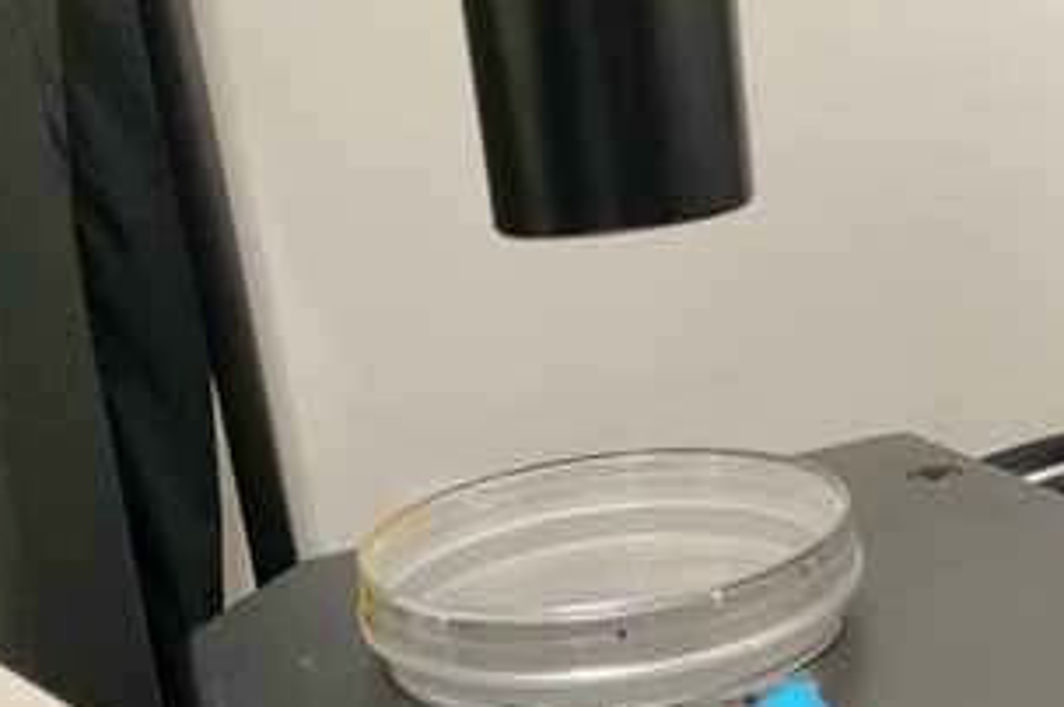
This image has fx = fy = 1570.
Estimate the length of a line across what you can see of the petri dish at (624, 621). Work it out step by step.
Actual span ≈ 9.4 cm
Edge pixels: (362, 618), (859, 556)
Span in pixels = √((859 − 362)² + (618 − 556)²) = 501 px
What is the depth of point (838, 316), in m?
1.112
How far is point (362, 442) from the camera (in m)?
1.148
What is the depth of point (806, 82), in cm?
106.2
